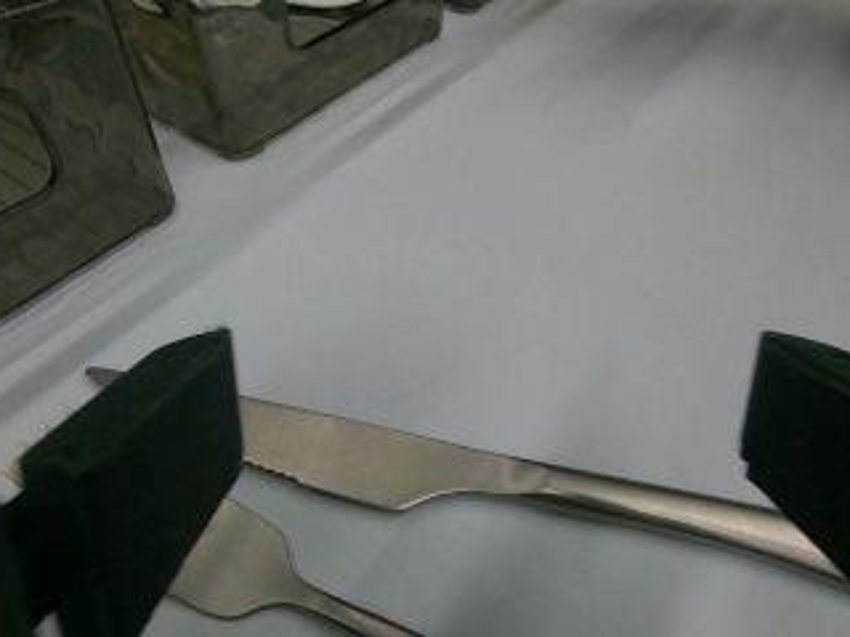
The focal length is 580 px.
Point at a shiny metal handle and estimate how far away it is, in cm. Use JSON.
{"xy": [737, 524], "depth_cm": 14.6}
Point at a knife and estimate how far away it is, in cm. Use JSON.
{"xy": [383, 468], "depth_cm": 15.0}
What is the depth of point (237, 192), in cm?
21.7
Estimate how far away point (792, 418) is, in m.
0.083
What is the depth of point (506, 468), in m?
0.152
